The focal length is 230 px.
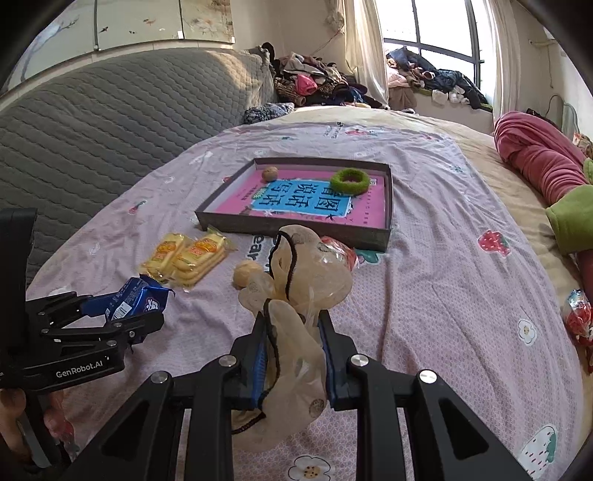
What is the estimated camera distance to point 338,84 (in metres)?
1.454

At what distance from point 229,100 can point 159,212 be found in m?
0.992

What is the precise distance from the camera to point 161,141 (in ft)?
2.323

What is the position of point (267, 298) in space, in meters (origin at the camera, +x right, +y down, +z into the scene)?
(-0.013, 0.020, 0.111)

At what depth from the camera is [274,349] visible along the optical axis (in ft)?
0.318

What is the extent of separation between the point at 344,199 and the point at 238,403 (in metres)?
0.358

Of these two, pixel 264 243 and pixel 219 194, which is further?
pixel 219 194

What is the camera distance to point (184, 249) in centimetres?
30.5

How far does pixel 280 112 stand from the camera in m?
1.182

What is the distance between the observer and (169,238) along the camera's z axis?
0.305 m

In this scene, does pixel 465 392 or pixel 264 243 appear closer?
pixel 465 392

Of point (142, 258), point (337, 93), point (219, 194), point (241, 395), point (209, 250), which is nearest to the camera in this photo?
point (241, 395)

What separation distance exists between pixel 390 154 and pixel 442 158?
0.551ft

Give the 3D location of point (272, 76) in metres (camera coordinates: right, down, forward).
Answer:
(-0.171, -1.465, 1.381)

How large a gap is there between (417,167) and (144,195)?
684 mm

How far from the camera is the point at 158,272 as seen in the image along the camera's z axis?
0.261m

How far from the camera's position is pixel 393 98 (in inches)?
73.43
